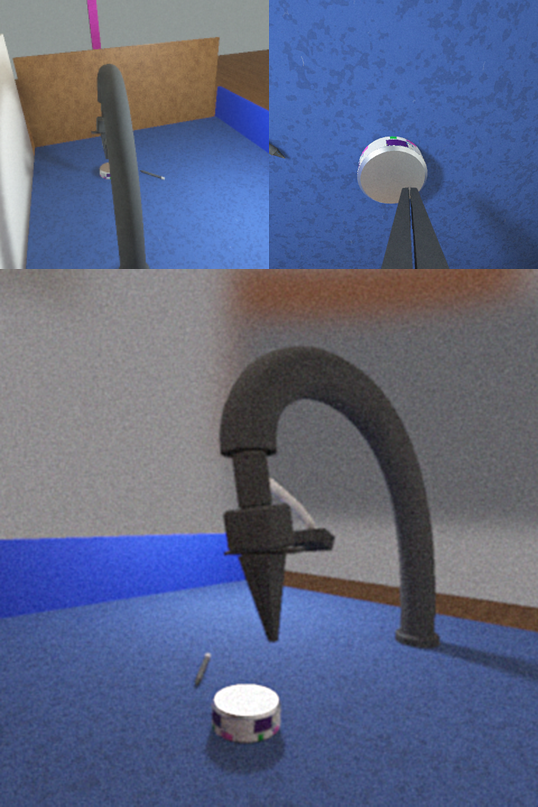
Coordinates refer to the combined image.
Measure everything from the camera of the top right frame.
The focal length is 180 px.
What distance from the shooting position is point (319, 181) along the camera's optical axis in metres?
0.24

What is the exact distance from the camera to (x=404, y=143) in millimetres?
214

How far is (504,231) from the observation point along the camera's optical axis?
0.34 meters

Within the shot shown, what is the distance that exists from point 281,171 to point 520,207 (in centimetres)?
37.9

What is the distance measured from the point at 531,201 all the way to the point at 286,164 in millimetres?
388

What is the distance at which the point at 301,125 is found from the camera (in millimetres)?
213

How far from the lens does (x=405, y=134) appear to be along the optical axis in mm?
234

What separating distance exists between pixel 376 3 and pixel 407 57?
2.09 inches

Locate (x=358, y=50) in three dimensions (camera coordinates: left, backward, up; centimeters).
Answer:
(4.5, -19.3, 8.3)

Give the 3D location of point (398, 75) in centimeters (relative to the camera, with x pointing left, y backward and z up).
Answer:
(0.5, -20.7, 6.3)

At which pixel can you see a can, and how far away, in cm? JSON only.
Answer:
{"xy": [390, 168], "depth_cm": 21.0}

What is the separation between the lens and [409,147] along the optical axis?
8.33 inches

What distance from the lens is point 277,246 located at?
281mm

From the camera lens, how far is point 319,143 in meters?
0.23
